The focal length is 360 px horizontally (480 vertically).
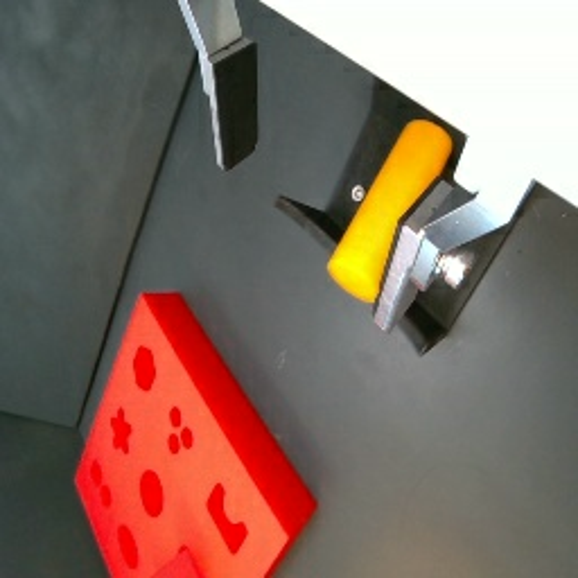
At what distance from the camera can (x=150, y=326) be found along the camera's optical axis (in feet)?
1.18

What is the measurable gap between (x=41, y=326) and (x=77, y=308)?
0.171 ft

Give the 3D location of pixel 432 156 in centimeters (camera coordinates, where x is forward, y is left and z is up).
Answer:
(22.5, -9.6, 6.5)

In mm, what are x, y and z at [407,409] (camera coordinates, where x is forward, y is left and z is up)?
(269, -96, -68)

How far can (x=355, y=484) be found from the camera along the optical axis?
11.51 inches

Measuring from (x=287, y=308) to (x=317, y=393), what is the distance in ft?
0.21

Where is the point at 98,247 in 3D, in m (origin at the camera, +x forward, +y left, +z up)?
(0.439, 0.230, 0.042)

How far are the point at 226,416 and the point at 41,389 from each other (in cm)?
34.3

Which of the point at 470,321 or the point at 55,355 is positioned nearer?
the point at 470,321

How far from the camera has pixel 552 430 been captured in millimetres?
220

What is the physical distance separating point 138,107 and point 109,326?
8.97 inches

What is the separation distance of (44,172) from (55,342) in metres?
0.17

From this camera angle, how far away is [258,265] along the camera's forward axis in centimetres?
34.5

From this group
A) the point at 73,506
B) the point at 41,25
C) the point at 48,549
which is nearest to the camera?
the point at 41,25

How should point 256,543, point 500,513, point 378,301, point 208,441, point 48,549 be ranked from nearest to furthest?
point 378,301 → point 500,513 → point 256,543 → point 208,441 → point 48,549

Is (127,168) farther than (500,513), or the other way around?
(127,168)

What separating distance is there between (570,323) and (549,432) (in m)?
0.05

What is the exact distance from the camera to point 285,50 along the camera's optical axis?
1.068 feet

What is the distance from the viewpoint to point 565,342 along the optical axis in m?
0.22

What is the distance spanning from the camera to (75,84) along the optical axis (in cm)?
37.2

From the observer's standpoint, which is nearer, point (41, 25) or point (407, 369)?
point (407, 369)

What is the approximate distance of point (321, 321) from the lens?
1.011ft

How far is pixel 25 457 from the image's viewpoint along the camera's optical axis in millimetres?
483
